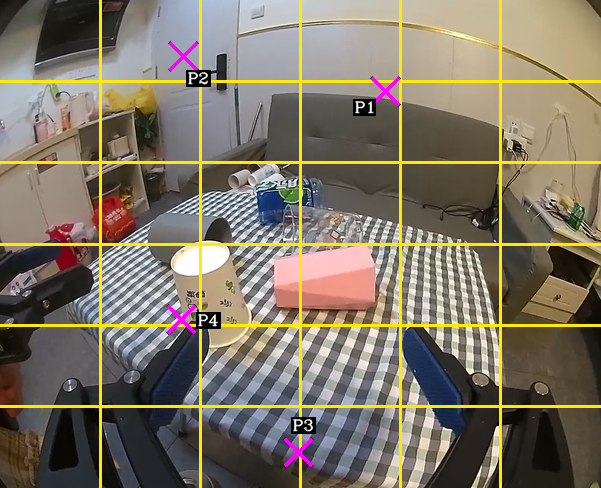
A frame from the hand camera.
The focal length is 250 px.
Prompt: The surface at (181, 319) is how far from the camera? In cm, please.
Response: 23.7 cm

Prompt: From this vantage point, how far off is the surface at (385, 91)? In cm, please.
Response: 97.7 cm

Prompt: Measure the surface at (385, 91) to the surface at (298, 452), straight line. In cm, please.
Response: 127.2 cm

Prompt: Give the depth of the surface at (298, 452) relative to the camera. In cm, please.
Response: 13.2 cm

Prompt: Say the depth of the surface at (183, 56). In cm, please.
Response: 128.1 cm

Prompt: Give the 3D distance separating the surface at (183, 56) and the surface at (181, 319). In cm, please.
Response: 190.9 cm

